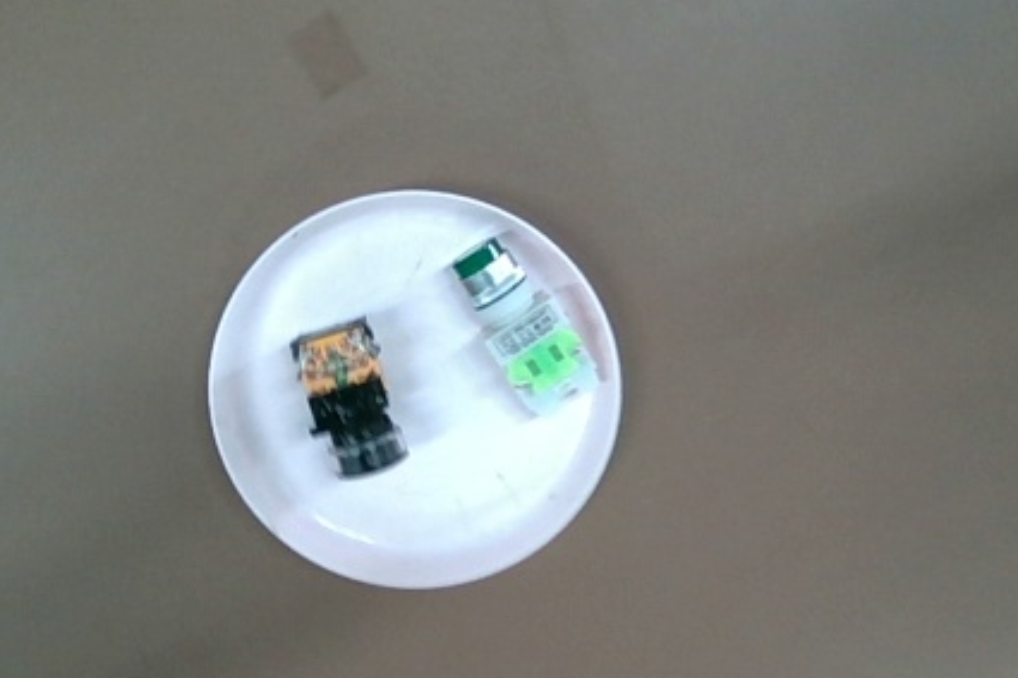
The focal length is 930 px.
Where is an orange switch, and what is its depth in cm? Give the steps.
Pixel: (348, 396)
Endpoints: (328, 328), (368, 473)
Size in pixels = sqrt((368 - 328)^2 + (473 - 328)^2) = 150 px
True size: about 6.7 cm
Depth = focal length * true size / size in pixels = 930 * 6.7 / 150 = 41.5 cm
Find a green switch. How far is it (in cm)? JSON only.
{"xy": [528, 336], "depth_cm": 40.6}
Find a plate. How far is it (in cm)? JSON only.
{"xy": [413, 552], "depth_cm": 45.4}
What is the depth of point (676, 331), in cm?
44.4
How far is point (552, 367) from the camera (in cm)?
41.3
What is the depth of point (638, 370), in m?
0.446
